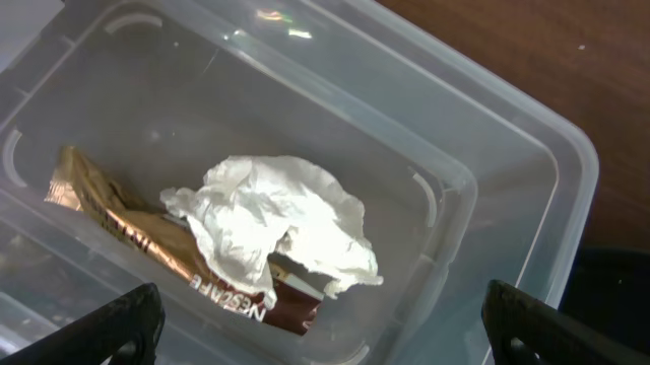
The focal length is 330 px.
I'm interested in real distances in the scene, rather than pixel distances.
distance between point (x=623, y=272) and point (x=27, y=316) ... 40.2cm.
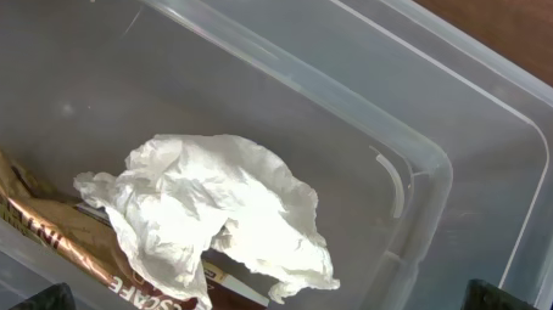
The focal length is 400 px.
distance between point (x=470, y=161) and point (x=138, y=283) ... 18.1cm.
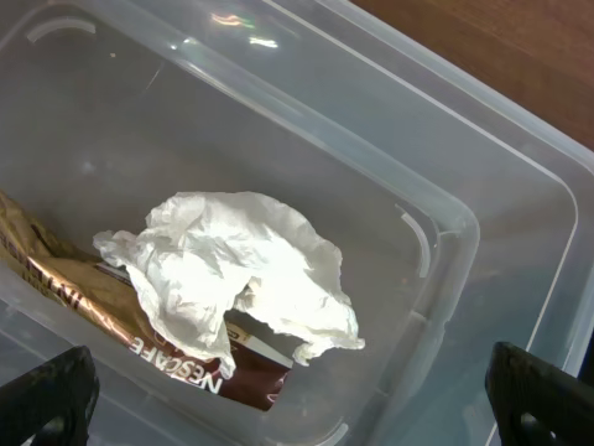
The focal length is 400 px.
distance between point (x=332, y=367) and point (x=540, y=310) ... 11.0cm.
